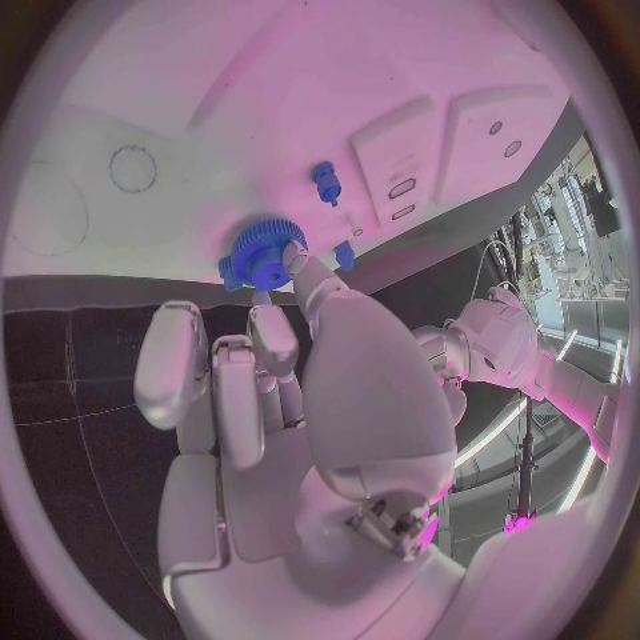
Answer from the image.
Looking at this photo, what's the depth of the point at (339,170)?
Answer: 4.0 inches, roughly.
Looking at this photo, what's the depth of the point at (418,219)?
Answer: 7.1 inches, roughly.
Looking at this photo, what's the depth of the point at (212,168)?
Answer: 2.7 inches, roughly.
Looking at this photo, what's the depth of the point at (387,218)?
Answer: 6.4 inches, roughly.
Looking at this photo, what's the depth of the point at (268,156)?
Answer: 3.0 inches, roughly.
